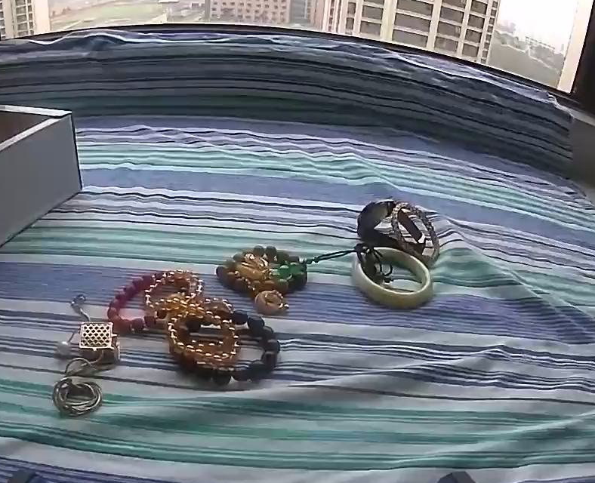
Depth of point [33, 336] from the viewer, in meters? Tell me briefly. Point [33, 336] lies at roughly 0.31 m from the camera.
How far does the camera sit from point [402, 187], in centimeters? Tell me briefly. The distance from the camera to point [402, 187] is 60 cm.
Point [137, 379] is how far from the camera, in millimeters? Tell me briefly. Point [137, 379] is at a depth of 297 mm.
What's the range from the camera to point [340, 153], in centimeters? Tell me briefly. Point [340, 153] sits 66 cm from the camera.
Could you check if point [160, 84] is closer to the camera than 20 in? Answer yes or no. no
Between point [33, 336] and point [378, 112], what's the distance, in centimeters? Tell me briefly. A straight line from point [33, 336] to point [378, 112] would be 64 cm long.
